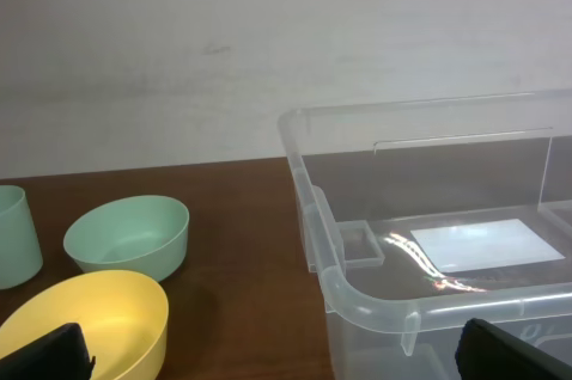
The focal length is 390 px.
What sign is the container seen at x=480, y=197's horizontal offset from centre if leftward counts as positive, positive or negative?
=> Negative
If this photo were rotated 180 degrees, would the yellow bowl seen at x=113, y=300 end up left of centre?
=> No
